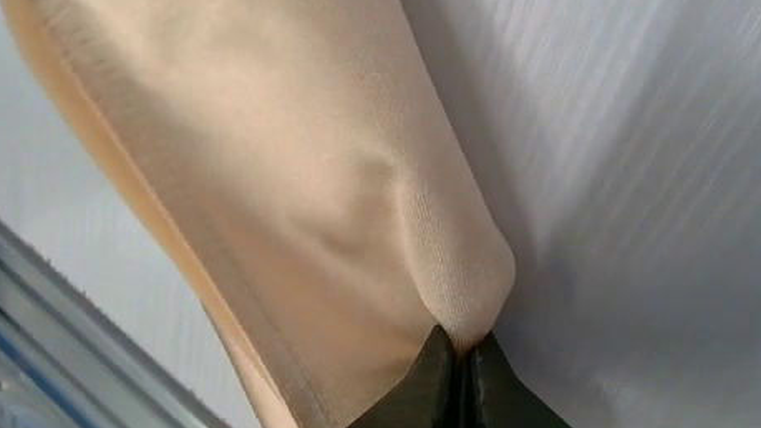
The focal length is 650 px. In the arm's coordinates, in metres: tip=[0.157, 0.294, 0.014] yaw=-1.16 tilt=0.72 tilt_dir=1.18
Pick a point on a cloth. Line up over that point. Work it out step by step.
Cloth: at (203, 9)
Going straight down, the gripper lands at: (470, 329)
Gap right in the image ≈ -0.062 m
Gap up in the image ≈ 0.071 m
Image right, in the arm's axes = (cos(yaw), sin(yaw)) = (cos(-1.16), sin(-1.16)) = (0.399, -0.917)
Image up, in the arm's axes = (-sin(yaw), cos(yaw)) = (0.917, 0.399)
Move = gap right × image right + gap up × image up = -0.062 × (0.399, -0.917) + 0.071 × (0.917, 0.399) = (0.040, 0.085) m
Target = tip + move = (0.157, 0.294) + (0.040, 0.085) = (0.197, 0.379) m
Distance to move = √(0.040² + 0.085²) = 0.094 m
Lined up before moving (within 0.02 m)? 0.094 ≥ 0.02, so no
